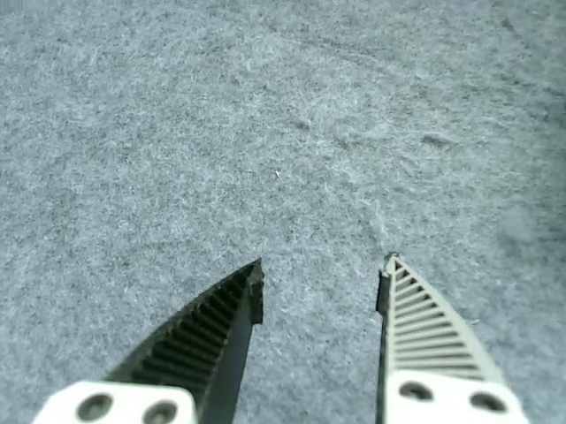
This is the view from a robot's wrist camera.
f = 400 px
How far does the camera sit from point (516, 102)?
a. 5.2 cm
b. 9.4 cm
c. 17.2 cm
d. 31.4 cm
c. 17.2 cm
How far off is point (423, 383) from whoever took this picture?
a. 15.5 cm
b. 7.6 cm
b. 7.6 cm
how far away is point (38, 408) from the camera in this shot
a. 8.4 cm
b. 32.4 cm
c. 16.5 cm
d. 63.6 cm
c. 16.5 cm
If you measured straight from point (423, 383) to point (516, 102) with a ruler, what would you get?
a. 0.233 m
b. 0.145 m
b. 0.145 m
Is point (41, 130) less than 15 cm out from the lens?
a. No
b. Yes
a. No
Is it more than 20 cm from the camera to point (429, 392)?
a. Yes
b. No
b. No
